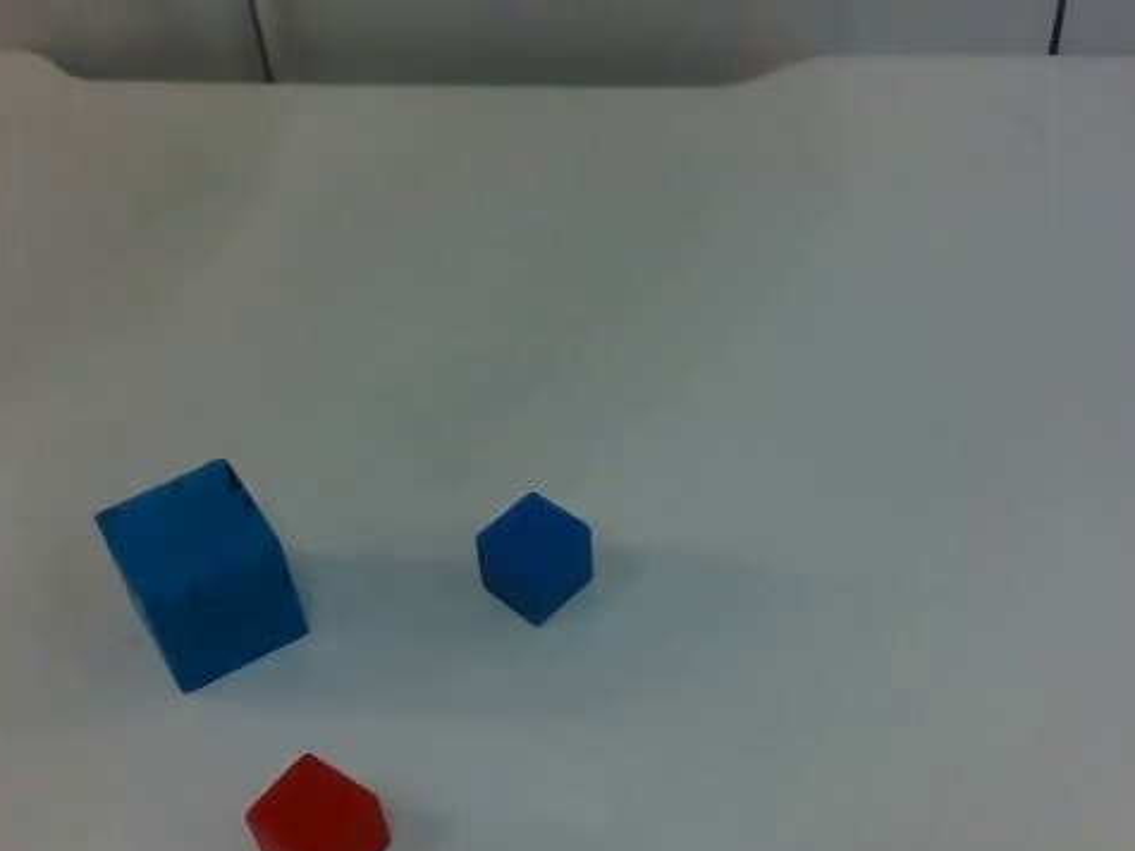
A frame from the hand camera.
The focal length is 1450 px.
width of the small blue block at [199, 555]: 2.0 in
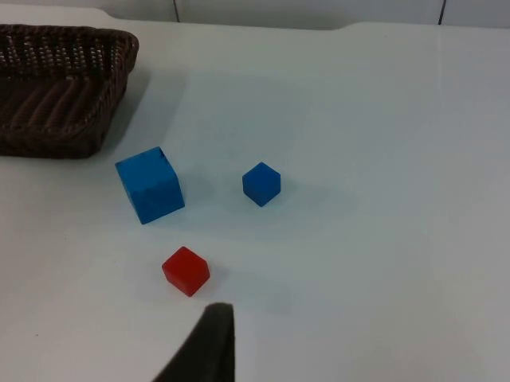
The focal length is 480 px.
width of the small blue cube at [260, 181]: 1.5 in
